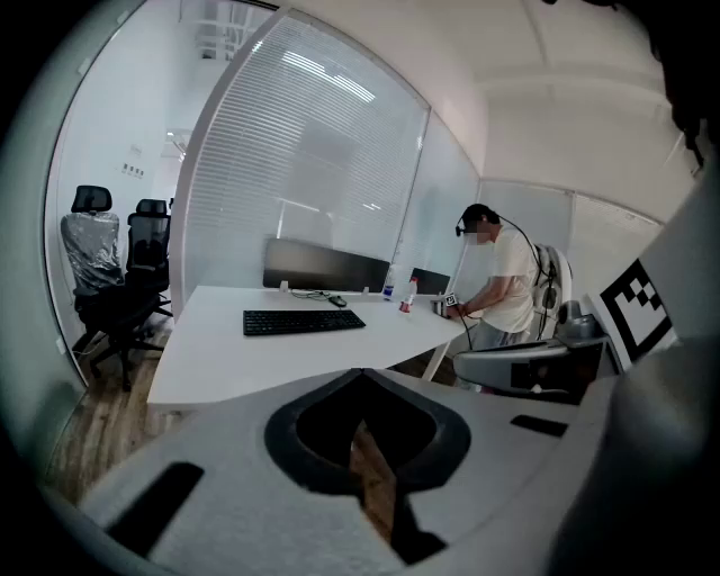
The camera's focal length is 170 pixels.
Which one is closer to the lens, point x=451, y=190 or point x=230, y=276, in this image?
point x=230, y=276
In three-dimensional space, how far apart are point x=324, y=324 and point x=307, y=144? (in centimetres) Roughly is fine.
84 cm
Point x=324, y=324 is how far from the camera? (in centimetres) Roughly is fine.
59 cm
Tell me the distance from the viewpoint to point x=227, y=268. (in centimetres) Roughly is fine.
65 cm
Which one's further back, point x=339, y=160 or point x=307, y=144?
point x=339, y=160
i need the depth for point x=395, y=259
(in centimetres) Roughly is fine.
126 cm
